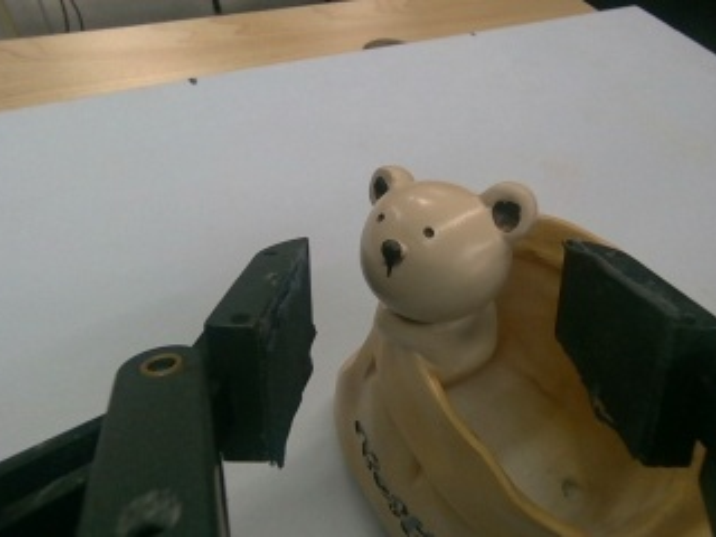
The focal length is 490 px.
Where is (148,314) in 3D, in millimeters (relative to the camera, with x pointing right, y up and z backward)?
(-75, -16, -179)

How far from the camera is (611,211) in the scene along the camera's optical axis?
0.245 metres

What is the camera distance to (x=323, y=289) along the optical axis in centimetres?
19.4

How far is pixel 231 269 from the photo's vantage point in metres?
0.195

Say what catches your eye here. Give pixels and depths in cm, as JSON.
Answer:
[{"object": "bear-shaped pen holder", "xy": [437, 336], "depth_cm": 9.0}]

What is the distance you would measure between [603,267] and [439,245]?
3.0 centimetres

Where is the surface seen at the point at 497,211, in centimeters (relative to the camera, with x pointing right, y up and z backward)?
(2.4, 1.0, -8.0)

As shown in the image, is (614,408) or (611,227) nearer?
(614,408)

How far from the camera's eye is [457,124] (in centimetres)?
27.5

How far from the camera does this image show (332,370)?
17.3cm

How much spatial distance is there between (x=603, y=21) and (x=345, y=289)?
13.98 inches

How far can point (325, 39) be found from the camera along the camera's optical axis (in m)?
0.351

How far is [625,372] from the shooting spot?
7.5 centimetres

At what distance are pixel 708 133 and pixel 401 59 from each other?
0.687ft

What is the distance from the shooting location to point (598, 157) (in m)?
0.273

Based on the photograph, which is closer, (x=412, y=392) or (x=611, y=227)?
(x=412, y=392)

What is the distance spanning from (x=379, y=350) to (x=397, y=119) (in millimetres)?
193

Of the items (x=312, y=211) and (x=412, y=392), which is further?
(x=312, y=211)
